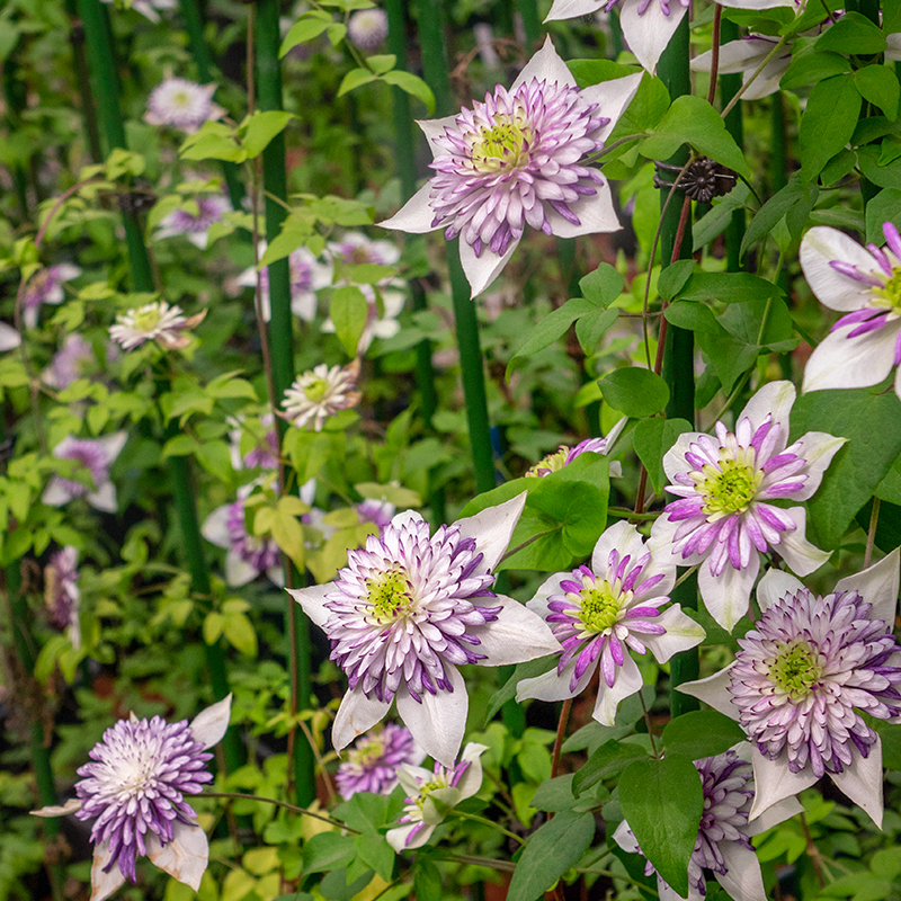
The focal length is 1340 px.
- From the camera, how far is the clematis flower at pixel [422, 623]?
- ~48.9 cm
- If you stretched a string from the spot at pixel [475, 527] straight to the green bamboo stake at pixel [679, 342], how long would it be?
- ~12.3 cm
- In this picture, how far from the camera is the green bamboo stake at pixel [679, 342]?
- ~55.5 cm
